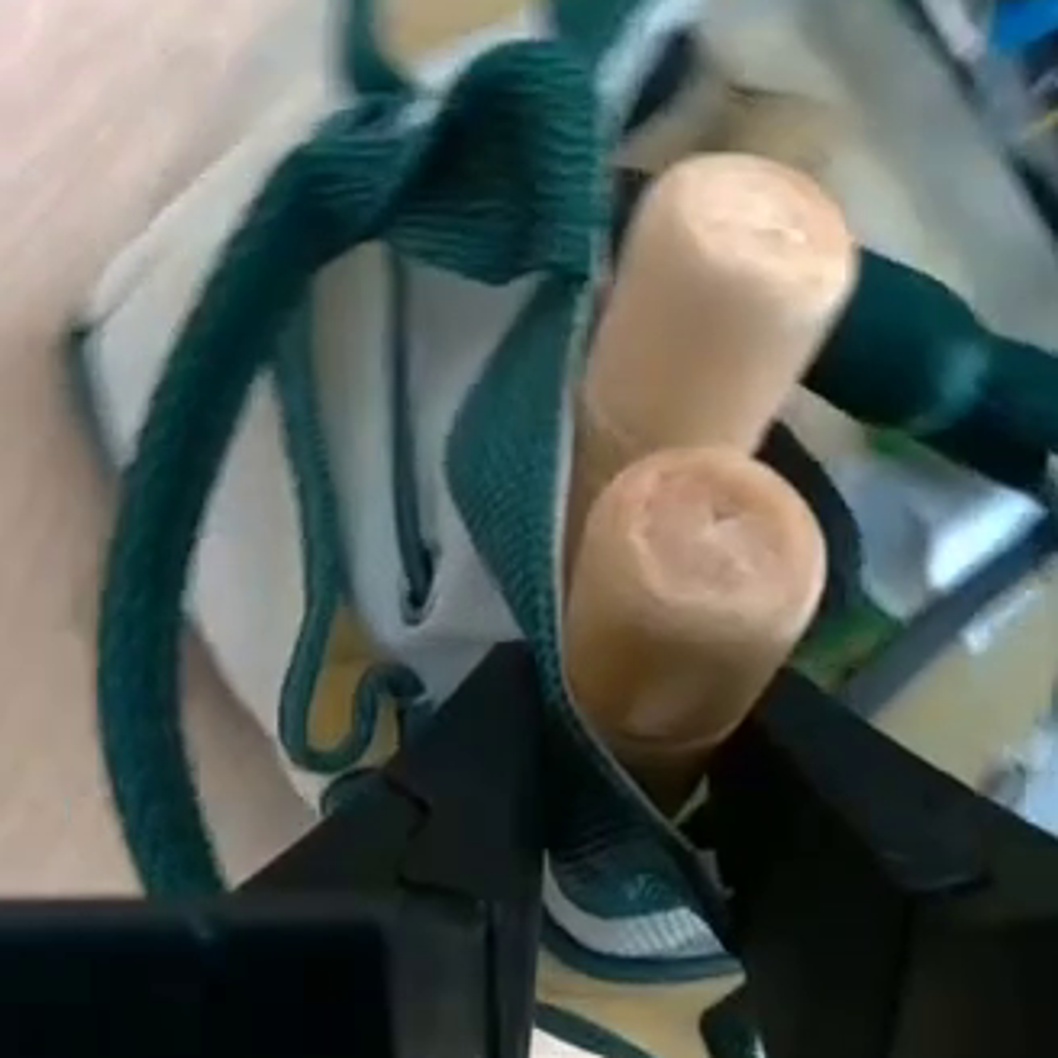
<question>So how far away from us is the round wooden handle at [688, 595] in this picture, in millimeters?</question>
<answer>approximately 75 mm</answer>
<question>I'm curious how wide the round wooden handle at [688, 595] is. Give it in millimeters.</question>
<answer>approximately 18 mm</answer>
